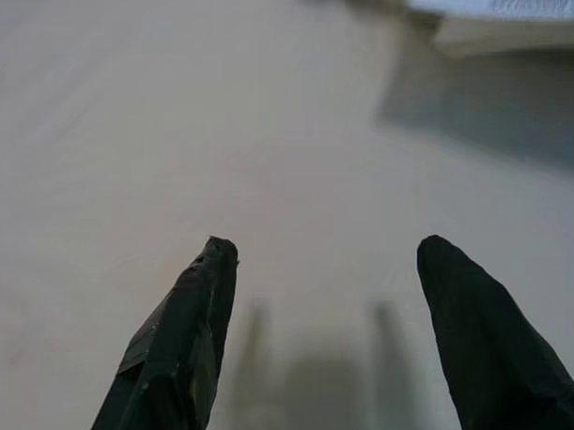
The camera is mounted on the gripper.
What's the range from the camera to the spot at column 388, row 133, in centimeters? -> 24.3
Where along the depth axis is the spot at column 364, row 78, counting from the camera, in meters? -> 0.273
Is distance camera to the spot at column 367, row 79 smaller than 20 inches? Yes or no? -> Yes.
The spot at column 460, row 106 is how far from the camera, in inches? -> 9.5
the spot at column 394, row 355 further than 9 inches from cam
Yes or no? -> No.
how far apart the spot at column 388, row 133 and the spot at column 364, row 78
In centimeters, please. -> 5.6
